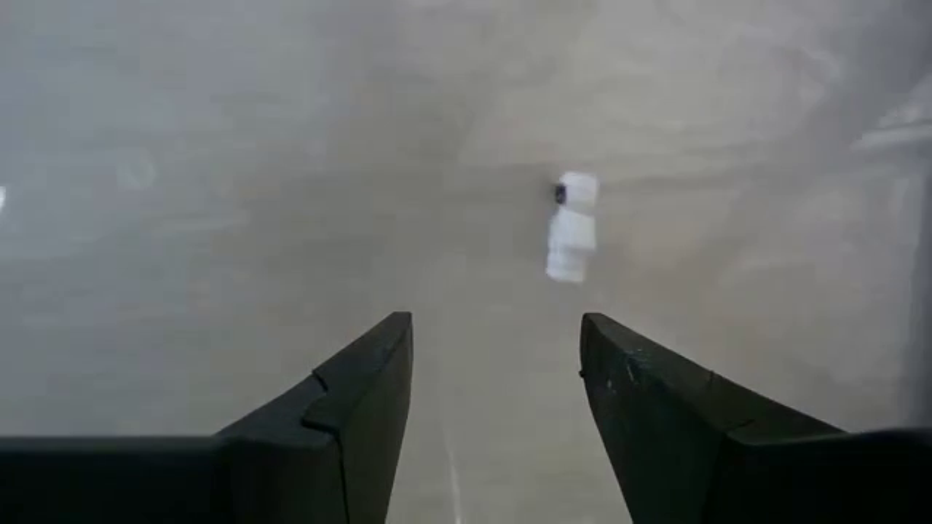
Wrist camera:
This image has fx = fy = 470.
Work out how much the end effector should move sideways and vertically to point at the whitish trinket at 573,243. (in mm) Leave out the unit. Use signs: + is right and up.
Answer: (27, 4)
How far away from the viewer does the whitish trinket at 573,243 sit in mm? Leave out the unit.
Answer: 163
